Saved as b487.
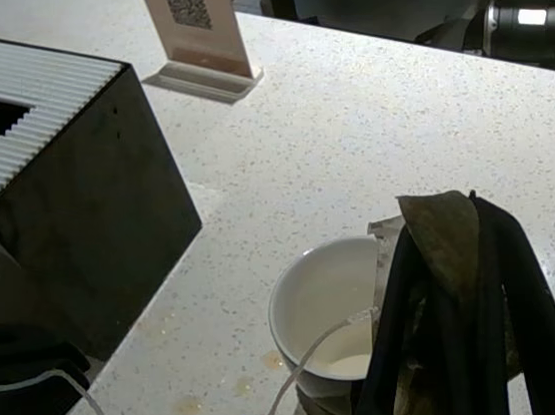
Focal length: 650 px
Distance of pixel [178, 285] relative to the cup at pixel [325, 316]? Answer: 19.0 centimetres
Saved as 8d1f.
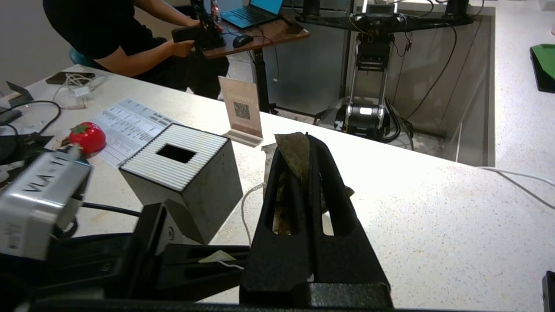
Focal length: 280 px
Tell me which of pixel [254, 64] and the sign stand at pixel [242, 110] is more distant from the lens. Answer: pixel [254, 64]
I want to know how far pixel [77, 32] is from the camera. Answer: 108.1 centimetres
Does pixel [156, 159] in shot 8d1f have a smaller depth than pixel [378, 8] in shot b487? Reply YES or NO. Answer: YES
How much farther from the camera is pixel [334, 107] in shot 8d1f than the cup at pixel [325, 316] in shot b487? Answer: 149.2 centimetres
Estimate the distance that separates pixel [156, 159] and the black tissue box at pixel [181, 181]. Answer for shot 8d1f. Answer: 8.0 centimetres
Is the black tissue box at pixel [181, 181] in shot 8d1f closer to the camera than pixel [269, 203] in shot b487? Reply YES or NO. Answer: YES
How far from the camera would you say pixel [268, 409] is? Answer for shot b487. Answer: 41.2 centimetres
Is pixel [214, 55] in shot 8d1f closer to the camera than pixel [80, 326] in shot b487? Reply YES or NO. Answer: NO
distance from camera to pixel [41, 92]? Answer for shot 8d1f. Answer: 104.0 centimetres
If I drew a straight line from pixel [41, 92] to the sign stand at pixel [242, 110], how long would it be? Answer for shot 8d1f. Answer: 89.1 centimetres
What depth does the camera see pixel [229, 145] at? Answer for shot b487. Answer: 59.7 centimetres
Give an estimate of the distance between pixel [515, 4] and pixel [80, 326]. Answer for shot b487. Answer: 115.2 centimetres
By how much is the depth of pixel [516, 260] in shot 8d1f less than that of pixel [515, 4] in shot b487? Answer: 84.6 centimetres
